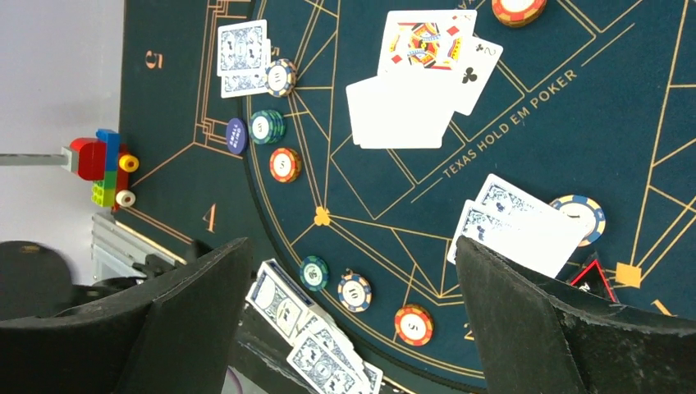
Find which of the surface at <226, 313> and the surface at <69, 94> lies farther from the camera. The surface at <69, 94>.
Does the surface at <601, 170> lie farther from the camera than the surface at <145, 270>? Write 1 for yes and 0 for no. 0
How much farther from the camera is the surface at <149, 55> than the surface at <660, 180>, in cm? 31 centimetres.
